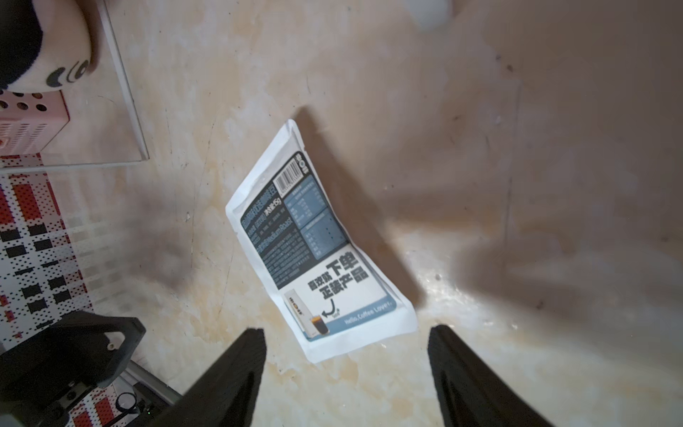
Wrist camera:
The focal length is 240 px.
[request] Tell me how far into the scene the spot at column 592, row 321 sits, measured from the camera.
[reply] Around 3.7 inches.
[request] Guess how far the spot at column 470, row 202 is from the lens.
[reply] Around 4.2 inches.
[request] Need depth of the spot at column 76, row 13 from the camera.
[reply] Around 8.8 inches.
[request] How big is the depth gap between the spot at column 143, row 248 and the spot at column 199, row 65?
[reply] Around 5.1 inches.
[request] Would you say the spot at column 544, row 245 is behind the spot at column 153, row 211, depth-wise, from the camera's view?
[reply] No.
